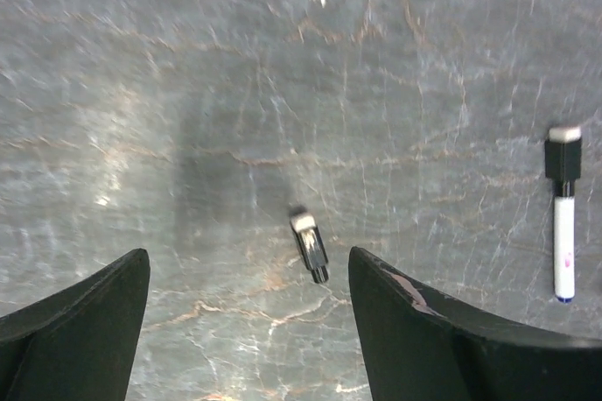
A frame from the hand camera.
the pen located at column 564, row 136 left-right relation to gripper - right
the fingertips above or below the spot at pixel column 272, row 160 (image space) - below
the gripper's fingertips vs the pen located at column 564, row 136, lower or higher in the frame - lower
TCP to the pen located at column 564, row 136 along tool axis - 8.1 centimeters
